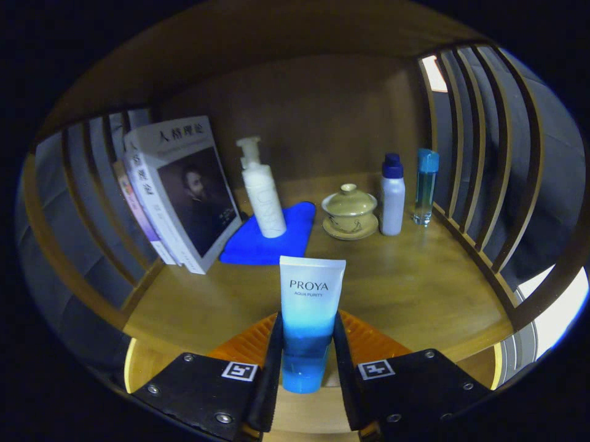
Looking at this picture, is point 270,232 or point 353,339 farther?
point 270,232

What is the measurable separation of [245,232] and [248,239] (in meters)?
0.028

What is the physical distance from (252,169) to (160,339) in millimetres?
314

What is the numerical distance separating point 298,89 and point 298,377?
1.433 ft

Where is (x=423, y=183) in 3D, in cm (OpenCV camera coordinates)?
(20.4, -7.2, 26.9)

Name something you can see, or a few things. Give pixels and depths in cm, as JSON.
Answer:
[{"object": "countertop", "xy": [417, 288], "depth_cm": 19.7}, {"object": "tube", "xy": [310, 319], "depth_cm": 10.7}]

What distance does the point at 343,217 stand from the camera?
0.279 metres

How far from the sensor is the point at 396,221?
0.280 metres

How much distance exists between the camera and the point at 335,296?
0.343ft

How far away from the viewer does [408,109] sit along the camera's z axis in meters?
0.272

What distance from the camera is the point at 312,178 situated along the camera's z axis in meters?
0.385

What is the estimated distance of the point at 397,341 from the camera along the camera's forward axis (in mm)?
145

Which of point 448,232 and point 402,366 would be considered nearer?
point 402,366

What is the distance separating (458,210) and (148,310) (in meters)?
0.547

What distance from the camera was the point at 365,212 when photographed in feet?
0.886

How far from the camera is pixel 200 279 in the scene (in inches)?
11.41

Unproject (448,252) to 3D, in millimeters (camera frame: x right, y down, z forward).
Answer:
(227, 51, 233)

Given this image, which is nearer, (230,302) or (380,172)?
(230,302)
